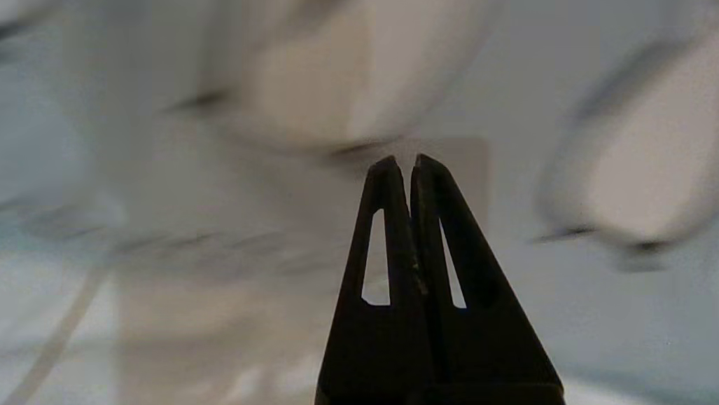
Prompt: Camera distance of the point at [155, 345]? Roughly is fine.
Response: Roughly 20 centimeters

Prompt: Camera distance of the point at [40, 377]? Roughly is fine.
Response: Roughly 19 centimeters

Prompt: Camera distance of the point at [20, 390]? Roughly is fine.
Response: Roughly 18 centimeters

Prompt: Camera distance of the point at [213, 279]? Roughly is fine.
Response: Roughly 21 centimeters

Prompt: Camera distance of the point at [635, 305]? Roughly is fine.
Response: Roughly 26 centimeters

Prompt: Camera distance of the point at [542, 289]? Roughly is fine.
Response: Roughly 24 centimeters

